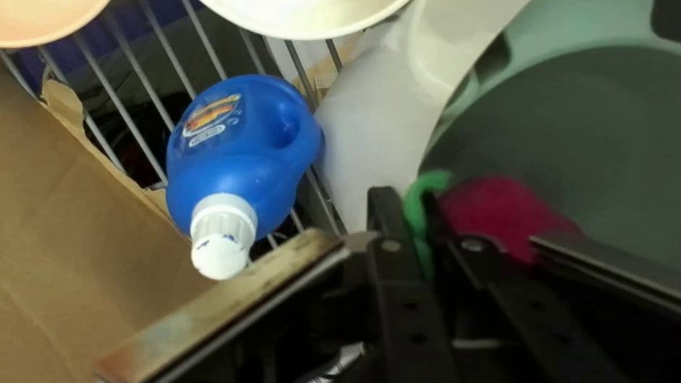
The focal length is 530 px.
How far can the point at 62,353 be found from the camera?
0.222 metres

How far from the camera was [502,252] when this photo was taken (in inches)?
5.15

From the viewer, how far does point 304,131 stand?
0.764 ft

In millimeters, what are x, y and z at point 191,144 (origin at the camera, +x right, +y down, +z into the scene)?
(-65, -21, 230)

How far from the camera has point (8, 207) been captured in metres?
0.225

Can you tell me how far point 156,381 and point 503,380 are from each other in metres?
0.057

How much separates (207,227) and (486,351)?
11.7 cm

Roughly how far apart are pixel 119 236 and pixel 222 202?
0.376ft

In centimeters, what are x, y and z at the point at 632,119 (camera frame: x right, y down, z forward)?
(9.5, -2.4, 17.8)

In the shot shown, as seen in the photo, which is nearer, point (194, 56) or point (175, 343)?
point (175, 343)

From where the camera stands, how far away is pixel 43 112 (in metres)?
0.275

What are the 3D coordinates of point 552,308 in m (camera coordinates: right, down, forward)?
(0.039, 0.021, 0.101)

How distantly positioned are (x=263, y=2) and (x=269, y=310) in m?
0.153

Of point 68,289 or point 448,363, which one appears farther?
point 68,289

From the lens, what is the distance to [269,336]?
10.1 cm

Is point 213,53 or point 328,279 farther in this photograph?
point 213,53

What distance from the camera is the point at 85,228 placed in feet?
0.857

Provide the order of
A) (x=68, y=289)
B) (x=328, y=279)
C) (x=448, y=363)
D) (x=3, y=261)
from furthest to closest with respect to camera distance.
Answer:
(x=68, y=289) → (x=3, y=261) → (x=328, y=279) → (x=448, y=363)

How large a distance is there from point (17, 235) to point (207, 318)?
0.547 feet

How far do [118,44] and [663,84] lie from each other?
0.247 metres

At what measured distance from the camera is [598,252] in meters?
0.126

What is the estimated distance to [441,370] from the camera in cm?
8.2

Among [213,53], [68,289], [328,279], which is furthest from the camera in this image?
[213,53]
